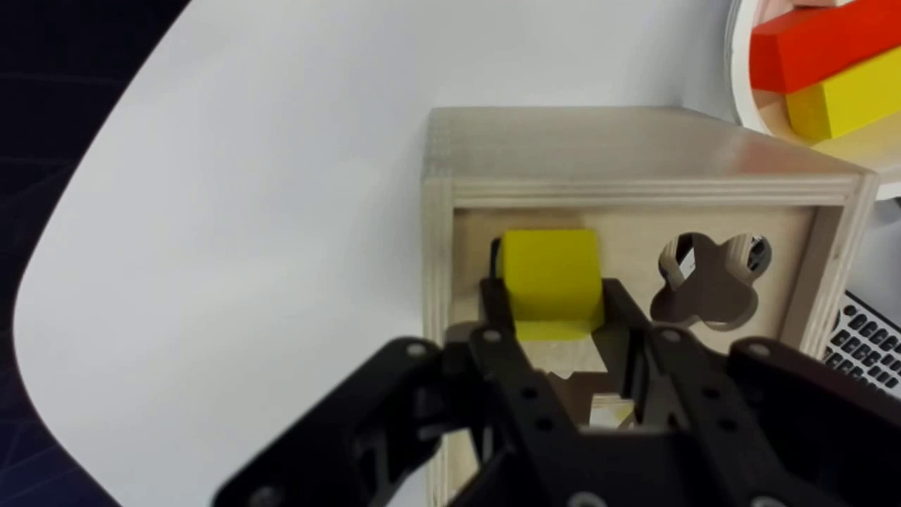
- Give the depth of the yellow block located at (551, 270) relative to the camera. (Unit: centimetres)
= 16.0
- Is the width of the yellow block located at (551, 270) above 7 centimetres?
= nope
